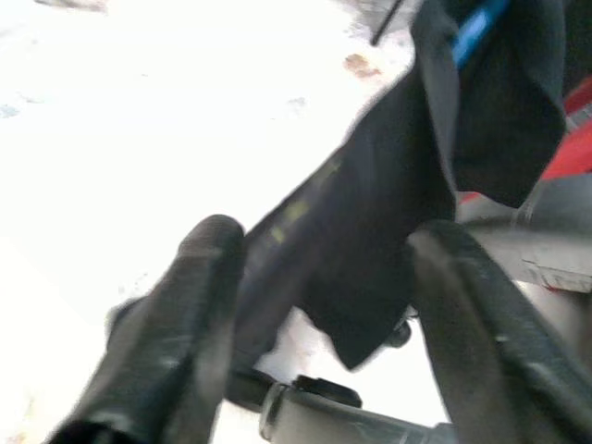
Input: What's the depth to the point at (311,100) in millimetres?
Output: around 995 millimetres
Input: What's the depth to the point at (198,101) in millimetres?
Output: around 924 millimetres
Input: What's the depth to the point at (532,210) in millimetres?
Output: around 327 millimetres
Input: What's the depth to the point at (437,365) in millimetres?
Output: around 79 millimetres
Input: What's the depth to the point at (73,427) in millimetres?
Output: around 65 millimetres
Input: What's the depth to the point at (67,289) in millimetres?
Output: around 705 millimetres
